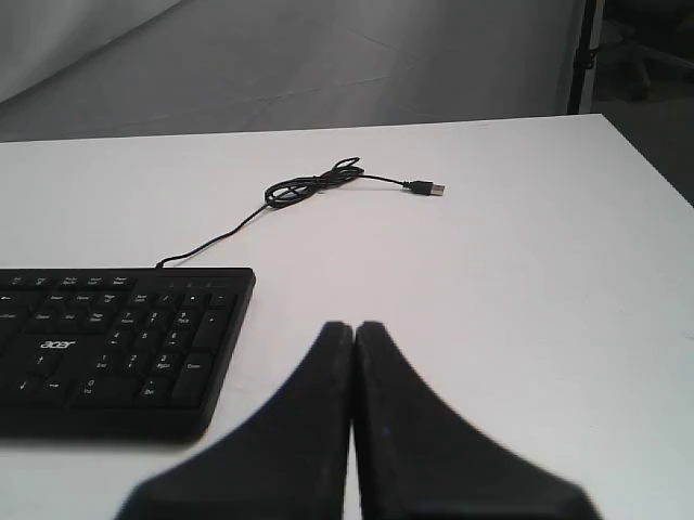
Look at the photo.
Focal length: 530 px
deeper object, the keyboard located at 110,341 vs the spot at pixel 637,477 = the keyboard located at 110,341
which farther the spot at pixel 390,40 vs the spot at pixel 643,83 = the spot at pixel 643,83
camera-to-spot at pixel 444,85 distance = 1.030 metres
